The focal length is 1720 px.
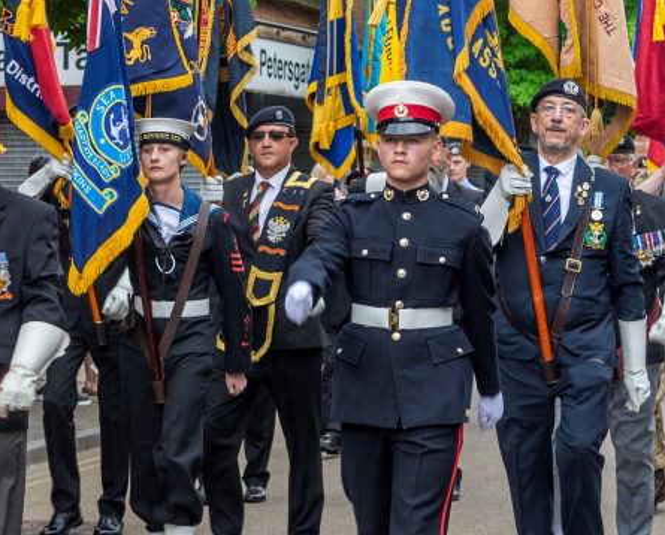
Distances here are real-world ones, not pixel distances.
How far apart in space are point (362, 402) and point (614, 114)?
3.09 m

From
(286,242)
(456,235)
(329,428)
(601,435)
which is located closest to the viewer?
(456,235)

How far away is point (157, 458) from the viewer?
725cm

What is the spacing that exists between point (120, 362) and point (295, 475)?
3.99 feet

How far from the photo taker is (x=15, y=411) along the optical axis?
237 inches

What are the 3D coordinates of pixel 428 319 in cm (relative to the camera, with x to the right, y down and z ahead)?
(33, 18, 605)

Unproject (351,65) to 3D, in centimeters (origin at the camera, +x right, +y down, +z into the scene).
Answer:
(15, -157, 1334)

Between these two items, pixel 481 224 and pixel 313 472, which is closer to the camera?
pixel 481 224

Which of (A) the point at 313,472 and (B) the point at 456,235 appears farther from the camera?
(A) the point at 313,472

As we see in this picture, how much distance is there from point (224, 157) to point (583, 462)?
429 centimetres

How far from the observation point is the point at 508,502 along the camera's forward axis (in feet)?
32.8

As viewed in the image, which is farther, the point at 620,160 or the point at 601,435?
the point at 620,160

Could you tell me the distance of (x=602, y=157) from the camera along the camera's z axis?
27.4ft

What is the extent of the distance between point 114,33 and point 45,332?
240 centimetres

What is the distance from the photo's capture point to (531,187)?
6.96m

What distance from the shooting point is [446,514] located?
5928mm

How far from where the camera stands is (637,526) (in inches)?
322

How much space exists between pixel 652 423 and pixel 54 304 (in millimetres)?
3285

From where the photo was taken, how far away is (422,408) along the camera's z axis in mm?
5879

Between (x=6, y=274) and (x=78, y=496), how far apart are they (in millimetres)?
2969

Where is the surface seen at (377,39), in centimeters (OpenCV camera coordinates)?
(43, -220, 1664)

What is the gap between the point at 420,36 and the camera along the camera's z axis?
7.05 meters

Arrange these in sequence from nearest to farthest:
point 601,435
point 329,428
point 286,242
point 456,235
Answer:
point 456,235, point 601,435, point 286,242, point 329,428
